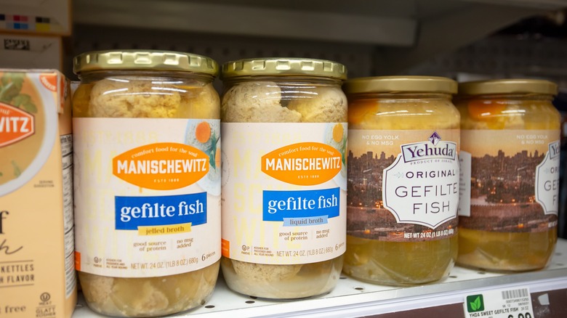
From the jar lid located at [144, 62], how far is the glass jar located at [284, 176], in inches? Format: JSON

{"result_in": 4.4}

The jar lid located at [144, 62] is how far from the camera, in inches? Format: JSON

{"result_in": 17.8}

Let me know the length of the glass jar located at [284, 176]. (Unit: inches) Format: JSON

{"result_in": 6.1}

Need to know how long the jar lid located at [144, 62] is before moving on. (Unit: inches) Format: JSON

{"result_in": 3.4}

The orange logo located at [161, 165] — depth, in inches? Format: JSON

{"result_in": 18.1}

